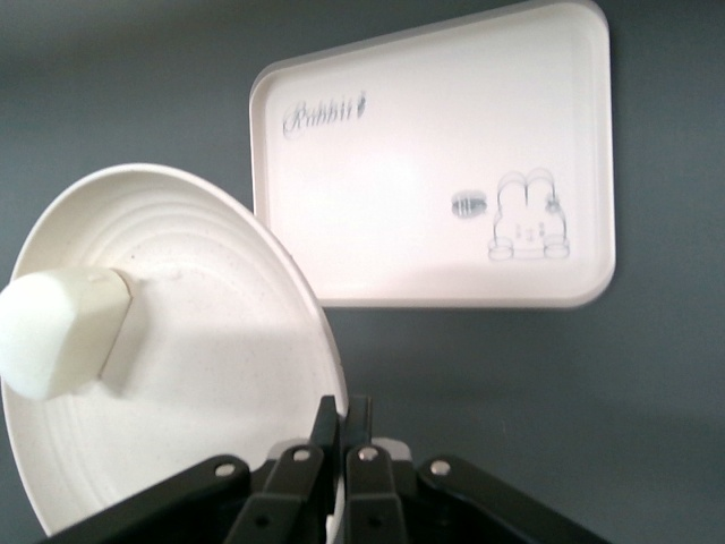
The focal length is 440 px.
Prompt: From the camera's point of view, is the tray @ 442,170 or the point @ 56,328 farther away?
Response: That would be the tray.

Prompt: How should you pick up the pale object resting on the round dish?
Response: Grip it gently by its sides.

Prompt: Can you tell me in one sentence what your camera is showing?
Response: A round white plate with a pale, blocky object on it sits beside a white rectangular tray decorated with a rabbit drawing, with my black gripper in front.

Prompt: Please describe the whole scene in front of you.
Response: On a plain dark grey surface, there is a round off-white plate at the left with a pale, rounded, blocky object resting on it. Behind it and to the right is a white rectangular tray with rounded corners, the word 'Rabbit' and a line drawing of a bunny. My black gripper reaches in from the bottom edge, over part of the plate.

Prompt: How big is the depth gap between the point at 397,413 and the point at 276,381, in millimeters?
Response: Depth difference is 197 millimeters.

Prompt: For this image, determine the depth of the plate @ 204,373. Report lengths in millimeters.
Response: Close to 197 millimeters.

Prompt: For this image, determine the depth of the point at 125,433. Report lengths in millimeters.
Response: Estimated at 211 millimeters.

